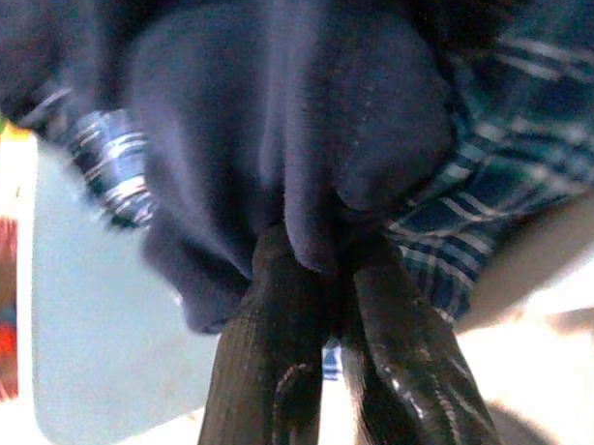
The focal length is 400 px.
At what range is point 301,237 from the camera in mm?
68

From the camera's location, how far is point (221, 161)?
0.258ft

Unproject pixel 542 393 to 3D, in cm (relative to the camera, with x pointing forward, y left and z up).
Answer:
(59.7, -37.8, -26.3)

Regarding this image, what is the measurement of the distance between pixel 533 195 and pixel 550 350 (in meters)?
0.632

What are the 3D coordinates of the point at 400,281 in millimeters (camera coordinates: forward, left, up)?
(66, -17, -10)

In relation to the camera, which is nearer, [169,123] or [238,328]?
[238,328]

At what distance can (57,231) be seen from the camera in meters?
0.275

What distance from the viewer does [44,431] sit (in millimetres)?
234

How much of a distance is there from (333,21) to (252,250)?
4.8 centimetres

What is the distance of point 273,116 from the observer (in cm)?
7.0

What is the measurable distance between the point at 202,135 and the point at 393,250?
0.043 meters

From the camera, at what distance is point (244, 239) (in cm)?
8.5

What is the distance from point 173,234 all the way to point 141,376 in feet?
0.694

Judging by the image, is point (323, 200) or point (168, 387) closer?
point (323, 200)

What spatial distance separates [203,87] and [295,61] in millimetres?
23

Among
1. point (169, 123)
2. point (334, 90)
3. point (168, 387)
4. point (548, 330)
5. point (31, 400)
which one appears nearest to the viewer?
point (334, 90)

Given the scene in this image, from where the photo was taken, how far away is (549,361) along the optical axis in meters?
0.596

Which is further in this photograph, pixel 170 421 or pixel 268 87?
pixel 170 421

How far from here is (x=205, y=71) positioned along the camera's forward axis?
76 millimetres

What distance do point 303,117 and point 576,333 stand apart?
691 mm

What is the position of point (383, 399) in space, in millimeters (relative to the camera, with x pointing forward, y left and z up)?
(55, -12, -25)

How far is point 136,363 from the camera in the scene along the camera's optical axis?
10.86 inches

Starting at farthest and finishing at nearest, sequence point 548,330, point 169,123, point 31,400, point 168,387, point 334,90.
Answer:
point 548,330 → point 168,387 → point 31,400 → point 169,123 → point 334,90
